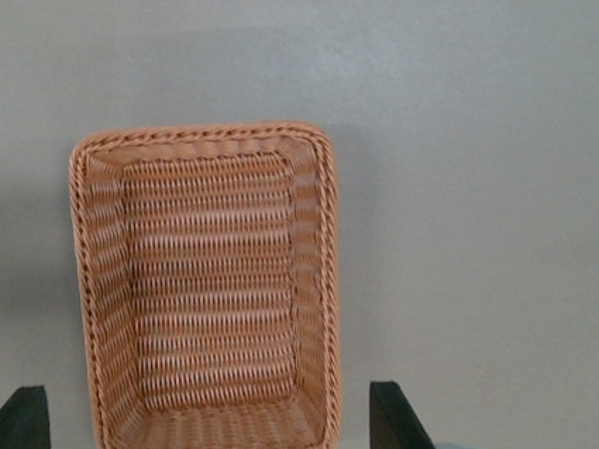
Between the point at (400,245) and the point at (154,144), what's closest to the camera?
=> the point at (154,144)
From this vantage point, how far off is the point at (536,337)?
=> 61.7 cm
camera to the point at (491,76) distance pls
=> 55.4 cm
